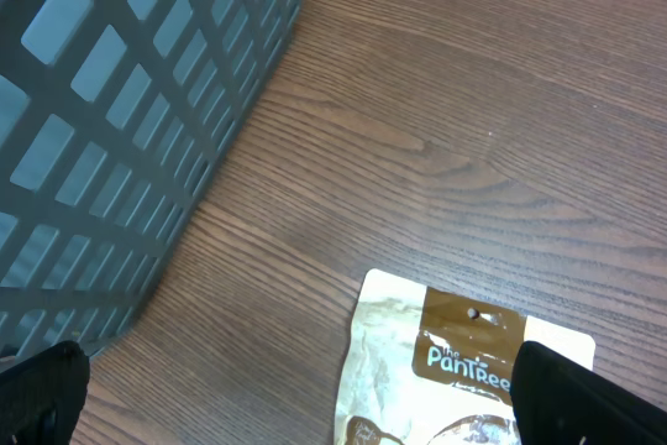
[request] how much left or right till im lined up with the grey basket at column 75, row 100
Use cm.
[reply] left by 7.5 centimetres
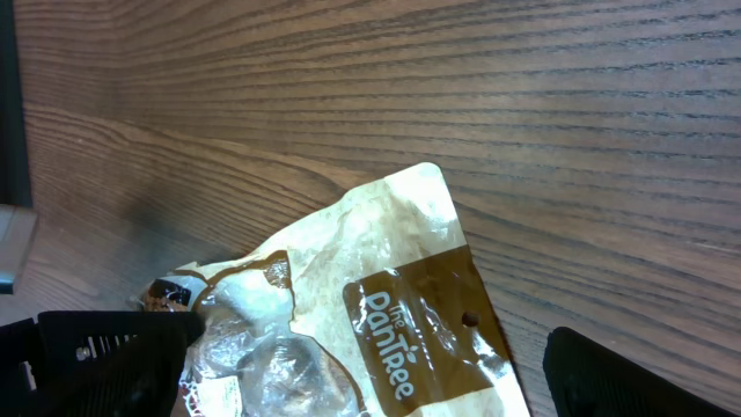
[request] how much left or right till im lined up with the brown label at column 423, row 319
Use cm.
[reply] right by 2.7 centimetres
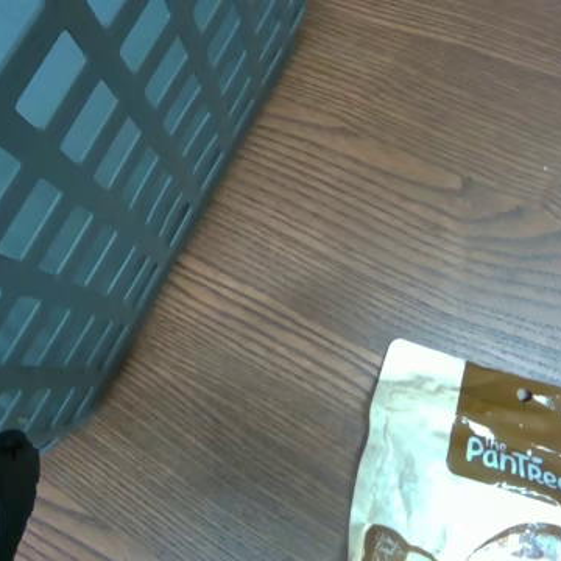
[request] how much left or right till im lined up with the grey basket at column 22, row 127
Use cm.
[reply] left by 7.5 centimetres
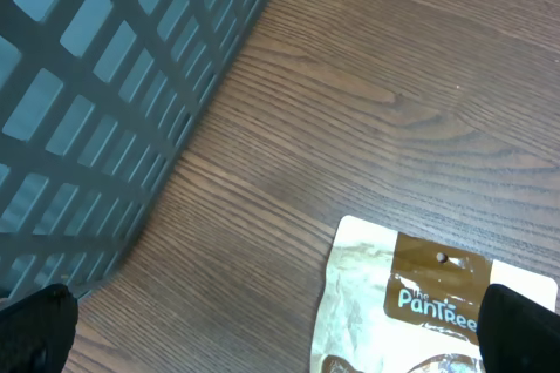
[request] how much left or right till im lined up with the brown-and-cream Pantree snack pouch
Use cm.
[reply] right by 9.6 centimetres
